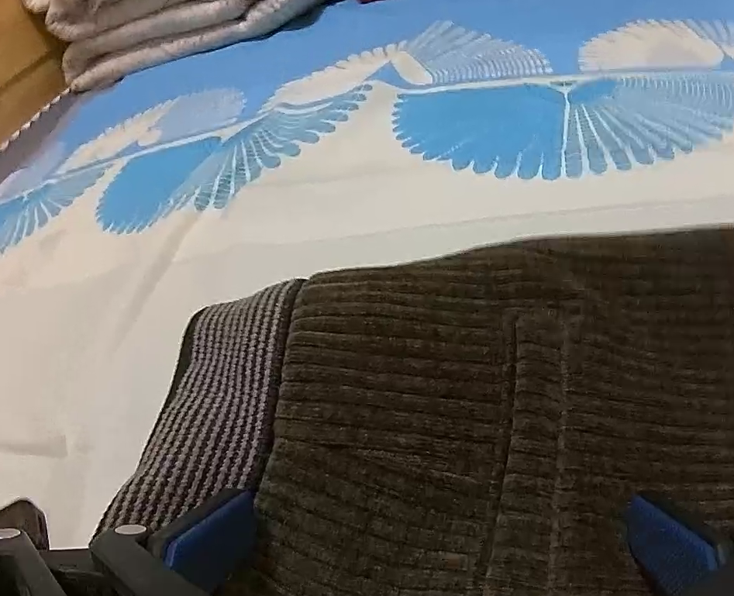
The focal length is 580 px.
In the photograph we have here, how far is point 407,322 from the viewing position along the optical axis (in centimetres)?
18.4

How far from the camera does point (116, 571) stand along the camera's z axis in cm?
7.8

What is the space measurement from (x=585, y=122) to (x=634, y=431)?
26.4 centimetres

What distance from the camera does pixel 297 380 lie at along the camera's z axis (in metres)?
0.174

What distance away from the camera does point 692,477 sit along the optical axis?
0.142 metres

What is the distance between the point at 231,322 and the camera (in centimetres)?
19.7

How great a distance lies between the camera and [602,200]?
11.28 inches

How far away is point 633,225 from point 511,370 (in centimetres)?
13.9

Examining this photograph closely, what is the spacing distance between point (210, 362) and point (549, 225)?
0.181m

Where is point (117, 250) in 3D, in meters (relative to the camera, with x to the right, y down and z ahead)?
(-0.186, -0.038, 0.400)

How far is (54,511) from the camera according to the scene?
235mm

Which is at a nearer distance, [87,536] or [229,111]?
[87,536]

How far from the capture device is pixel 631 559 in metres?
0.127

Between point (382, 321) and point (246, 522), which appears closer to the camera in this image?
point (246, 522)

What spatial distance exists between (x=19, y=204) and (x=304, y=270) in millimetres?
489

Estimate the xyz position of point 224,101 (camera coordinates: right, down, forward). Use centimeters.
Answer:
(-15.9, -21.5, 59.3)
